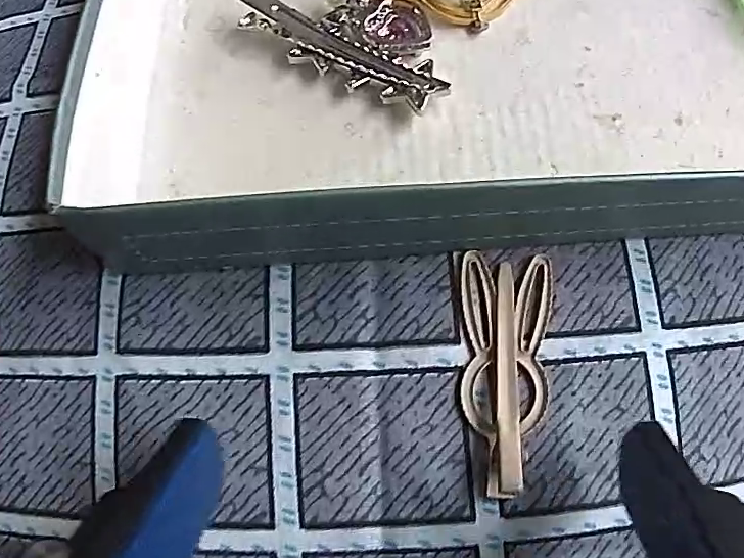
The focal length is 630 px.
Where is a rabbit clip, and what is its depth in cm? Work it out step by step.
Pixel: (503, 370)
Endpoints: (504, 261), (504, 500)
Apparent size = 500 − 261 = 239 px
Physical size ≈ 5.4 cm
Depth = focal length × physical size / apparent size = 630 × 5.4 / 239 = 14.2 cm
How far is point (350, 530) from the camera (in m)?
0.12
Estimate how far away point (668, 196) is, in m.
0.12
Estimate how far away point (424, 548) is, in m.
0.12
